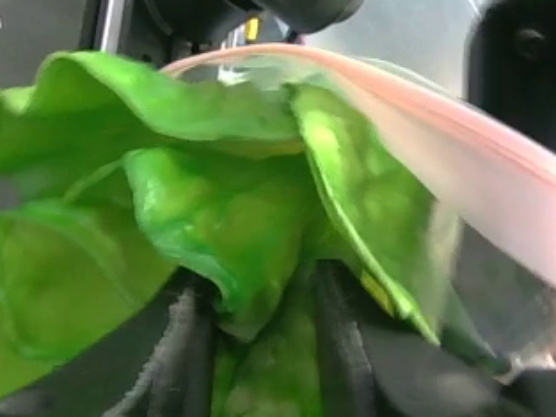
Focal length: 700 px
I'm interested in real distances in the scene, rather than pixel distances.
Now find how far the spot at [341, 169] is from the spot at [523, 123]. 4.9 cm
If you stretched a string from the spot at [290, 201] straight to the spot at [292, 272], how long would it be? 1.3 cm
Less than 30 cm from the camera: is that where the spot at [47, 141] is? Yes
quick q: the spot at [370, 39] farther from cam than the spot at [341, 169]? Yes
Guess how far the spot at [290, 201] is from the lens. 12.4 cm
